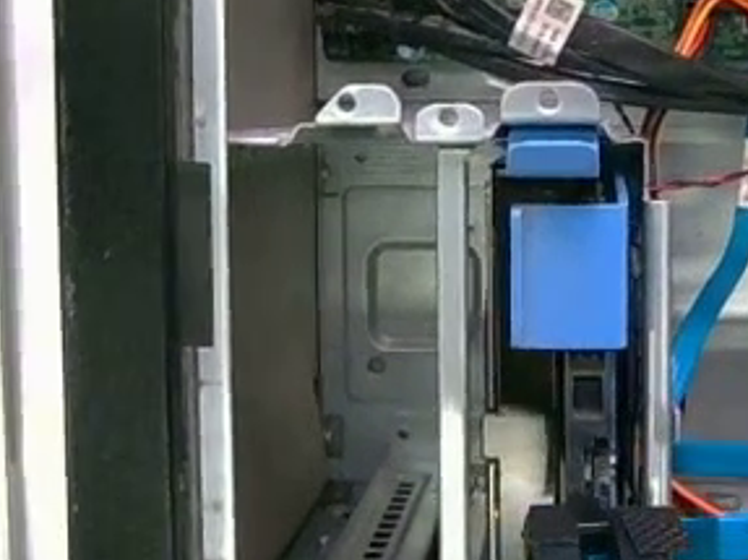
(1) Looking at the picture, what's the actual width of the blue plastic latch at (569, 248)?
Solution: About 2.2 cm across.
